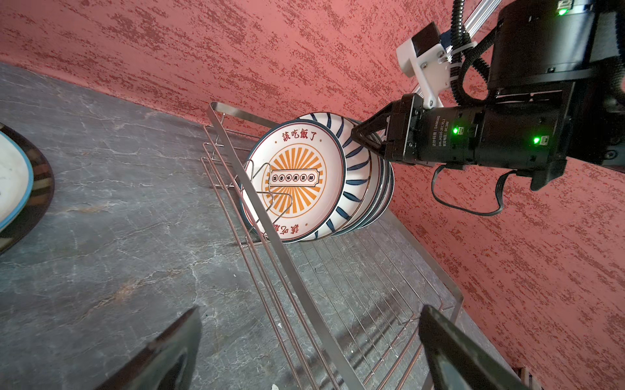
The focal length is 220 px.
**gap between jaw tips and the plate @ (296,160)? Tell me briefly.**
About 27.0 centimetres.

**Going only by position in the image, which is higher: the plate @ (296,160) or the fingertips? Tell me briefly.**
The plate @ (296,160) is higher in the image.

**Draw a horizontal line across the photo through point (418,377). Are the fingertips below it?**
No.

